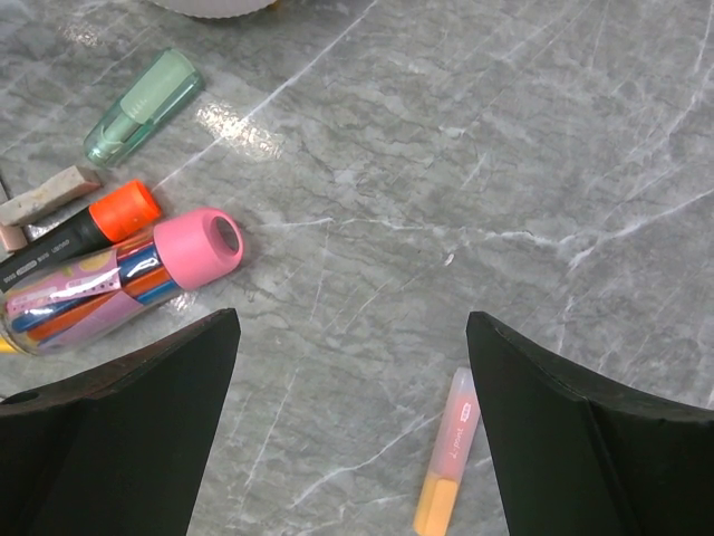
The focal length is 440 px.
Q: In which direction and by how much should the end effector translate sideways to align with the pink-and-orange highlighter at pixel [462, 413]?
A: 6.9 cm right, roughly.
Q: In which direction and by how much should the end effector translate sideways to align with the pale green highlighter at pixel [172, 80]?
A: 11.2 cm left, roughly.
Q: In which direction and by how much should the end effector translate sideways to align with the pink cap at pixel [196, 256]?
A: 8.9 cm left, roughly.
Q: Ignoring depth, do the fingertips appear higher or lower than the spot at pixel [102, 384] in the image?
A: The fingertips are higher in the image.
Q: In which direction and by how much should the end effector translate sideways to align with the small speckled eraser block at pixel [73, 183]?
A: 16.7 cm left, roughly.
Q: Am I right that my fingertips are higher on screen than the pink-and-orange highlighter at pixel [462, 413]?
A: Yes.
